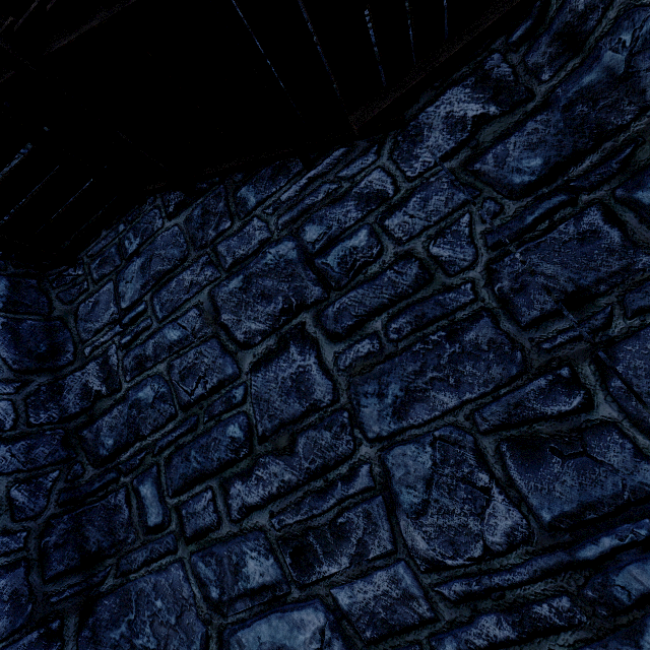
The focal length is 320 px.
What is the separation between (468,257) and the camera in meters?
2.42

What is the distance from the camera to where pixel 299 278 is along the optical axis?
116 inches

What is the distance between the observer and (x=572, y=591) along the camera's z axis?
1840 millimetres

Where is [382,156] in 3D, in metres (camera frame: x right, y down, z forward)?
(0.51, -1.48, 2.87)

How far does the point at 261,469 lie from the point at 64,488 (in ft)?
7.48

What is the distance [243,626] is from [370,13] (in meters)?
4.52

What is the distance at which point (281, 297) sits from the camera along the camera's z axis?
2.99m

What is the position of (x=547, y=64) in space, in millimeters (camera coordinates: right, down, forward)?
(1655, -1933, 2412)

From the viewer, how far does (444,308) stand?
2412 mm

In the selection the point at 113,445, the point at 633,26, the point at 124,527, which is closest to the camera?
the point at 633,26

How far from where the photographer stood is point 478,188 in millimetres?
2486

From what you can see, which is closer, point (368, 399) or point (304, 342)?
point (368, 399)

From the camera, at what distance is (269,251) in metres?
3.14

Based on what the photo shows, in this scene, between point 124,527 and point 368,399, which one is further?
point 124,527

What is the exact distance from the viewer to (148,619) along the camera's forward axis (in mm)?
2863

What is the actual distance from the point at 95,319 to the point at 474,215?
428 cm

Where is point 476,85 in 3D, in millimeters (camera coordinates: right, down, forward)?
(1241, -1955, 2656)

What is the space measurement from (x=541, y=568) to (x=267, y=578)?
1.91 metres

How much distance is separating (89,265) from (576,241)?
5171 mm

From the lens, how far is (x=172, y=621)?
9.09 feet

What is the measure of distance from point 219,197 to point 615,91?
11.1 ft

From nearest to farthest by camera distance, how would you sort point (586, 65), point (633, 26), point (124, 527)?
point (633, 26), point (586, 65), point (124, 527)
